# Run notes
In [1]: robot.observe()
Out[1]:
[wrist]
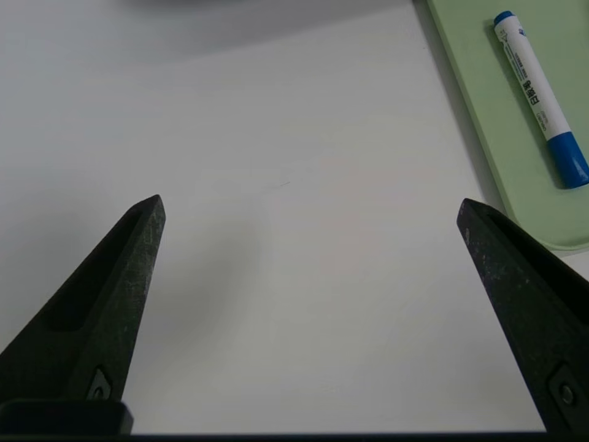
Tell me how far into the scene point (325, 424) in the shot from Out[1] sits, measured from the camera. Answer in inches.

10.0

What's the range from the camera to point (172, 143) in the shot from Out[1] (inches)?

11.8

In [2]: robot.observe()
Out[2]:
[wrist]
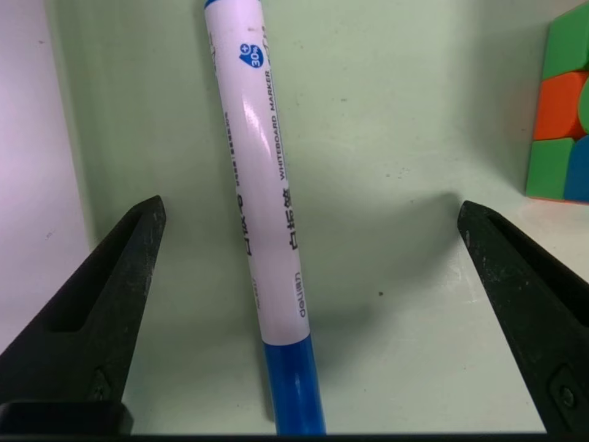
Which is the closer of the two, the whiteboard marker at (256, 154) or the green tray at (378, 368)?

whiteboard marker

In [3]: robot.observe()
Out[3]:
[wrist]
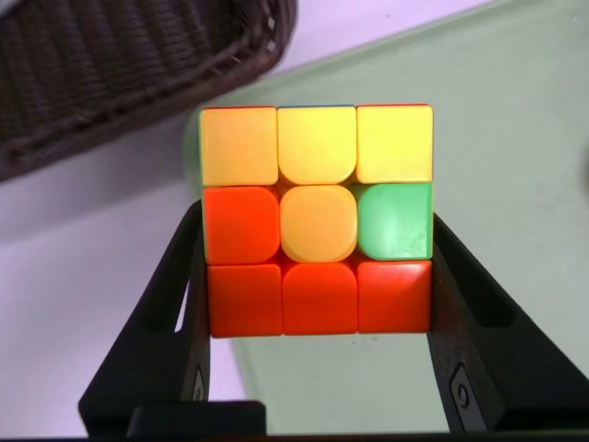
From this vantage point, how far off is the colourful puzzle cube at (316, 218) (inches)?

4.2

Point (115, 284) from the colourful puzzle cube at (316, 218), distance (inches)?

8.9

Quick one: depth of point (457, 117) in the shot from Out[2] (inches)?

5.1

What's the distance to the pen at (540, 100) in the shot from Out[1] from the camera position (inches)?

11.3

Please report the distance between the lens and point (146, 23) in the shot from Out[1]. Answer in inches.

12.8

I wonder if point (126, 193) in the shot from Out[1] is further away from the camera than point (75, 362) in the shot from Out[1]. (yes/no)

Yes

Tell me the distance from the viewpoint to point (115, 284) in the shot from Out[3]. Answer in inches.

11.1

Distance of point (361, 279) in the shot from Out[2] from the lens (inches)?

5.3

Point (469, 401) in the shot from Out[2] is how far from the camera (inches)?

5.6

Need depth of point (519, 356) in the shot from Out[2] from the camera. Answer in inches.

3.7

